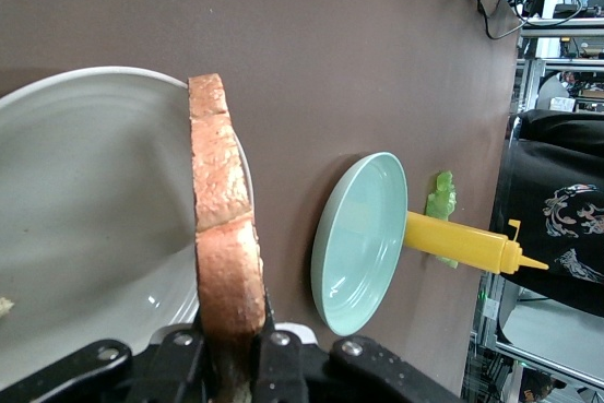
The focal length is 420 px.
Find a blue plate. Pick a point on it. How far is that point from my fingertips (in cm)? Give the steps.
Where the fingertips would meet: at (237, 306), depth ≈ 16.4 cm
Blue plate: at (358, 243), depth ≈ 49.3 cm
Ahead = object depth - fingertip depth = 49.3 - 16.4 = 32.9 cm
Right of the fingertips ≈ 12.1 cm
Down from the fingertips ≈ 5.0 cm
Straight-line distance = √(ahead² + right² + down²) = √(32.9² + 12.1² + 5.0²) = 35.4 cm
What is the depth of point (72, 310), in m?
0.220
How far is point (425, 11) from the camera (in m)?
0.564
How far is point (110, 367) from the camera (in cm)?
10.3
